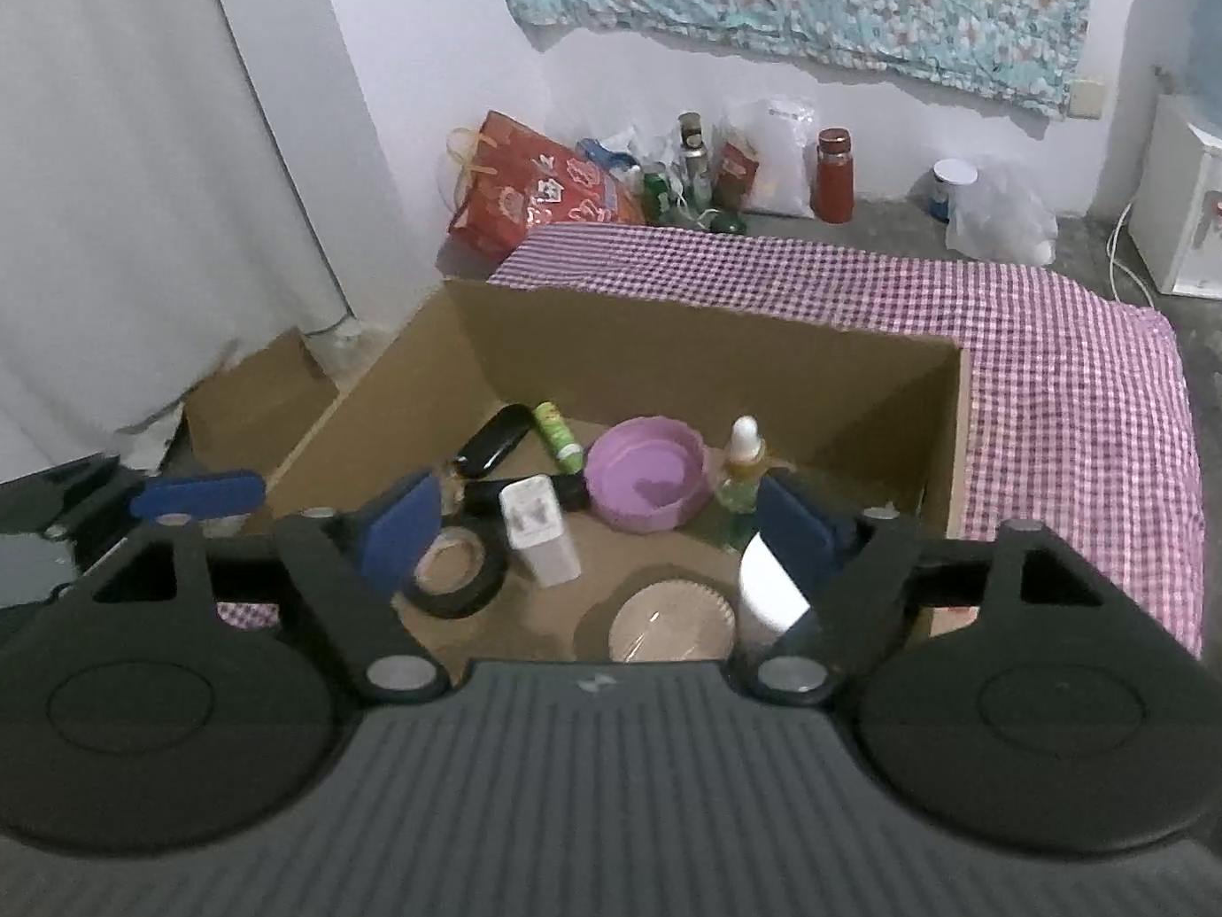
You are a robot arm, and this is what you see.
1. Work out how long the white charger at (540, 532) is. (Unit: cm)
6.3 cm
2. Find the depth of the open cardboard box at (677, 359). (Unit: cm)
38.6 cm
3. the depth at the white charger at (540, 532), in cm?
34.4 cm
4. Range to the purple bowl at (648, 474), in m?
0.409 m
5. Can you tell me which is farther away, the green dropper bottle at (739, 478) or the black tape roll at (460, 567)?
the black tape roll
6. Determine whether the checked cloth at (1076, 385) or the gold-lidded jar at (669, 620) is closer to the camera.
the gold-lidded jar
